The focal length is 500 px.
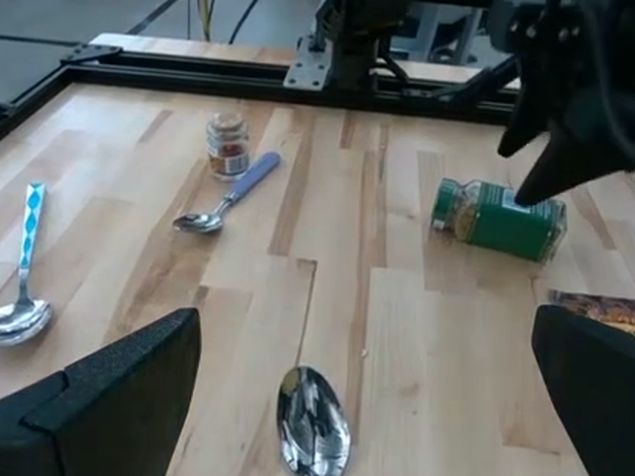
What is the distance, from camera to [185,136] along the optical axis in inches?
21.86

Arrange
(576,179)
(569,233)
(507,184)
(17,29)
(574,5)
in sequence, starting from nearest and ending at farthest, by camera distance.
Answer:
(574,5) → (576,179) → (569,233) → (507,184) → (17,29)

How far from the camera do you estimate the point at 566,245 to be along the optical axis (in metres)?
0.44

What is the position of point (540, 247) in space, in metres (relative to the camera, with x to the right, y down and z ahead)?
(0.187, 0.008, 0.410)

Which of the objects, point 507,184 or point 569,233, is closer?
point 569,233

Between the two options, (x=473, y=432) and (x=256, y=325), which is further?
(x=256, y=325)

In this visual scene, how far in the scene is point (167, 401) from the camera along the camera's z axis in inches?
3.52

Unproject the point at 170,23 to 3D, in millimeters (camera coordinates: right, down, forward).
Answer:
(-980, -1432, 3315)

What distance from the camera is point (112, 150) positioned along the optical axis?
1.726ft

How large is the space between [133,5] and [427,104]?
11.917 feet

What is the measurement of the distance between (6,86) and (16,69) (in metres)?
0.22

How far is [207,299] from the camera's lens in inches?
14.80

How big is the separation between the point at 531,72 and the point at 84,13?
12.449 ft

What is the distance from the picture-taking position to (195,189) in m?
0.48

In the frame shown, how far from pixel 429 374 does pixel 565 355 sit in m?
0.25

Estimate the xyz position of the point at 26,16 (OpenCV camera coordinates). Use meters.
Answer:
(-1.937, -1.479, 3.301)

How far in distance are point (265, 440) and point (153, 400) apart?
22.9 cm

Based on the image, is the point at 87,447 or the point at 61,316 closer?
the point at 87,447

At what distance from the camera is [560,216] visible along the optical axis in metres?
0.41

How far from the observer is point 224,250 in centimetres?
41.7

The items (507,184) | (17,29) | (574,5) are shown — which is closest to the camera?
(574,5)

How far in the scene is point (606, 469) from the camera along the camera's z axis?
0.08 m

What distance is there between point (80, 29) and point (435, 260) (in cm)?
345.1
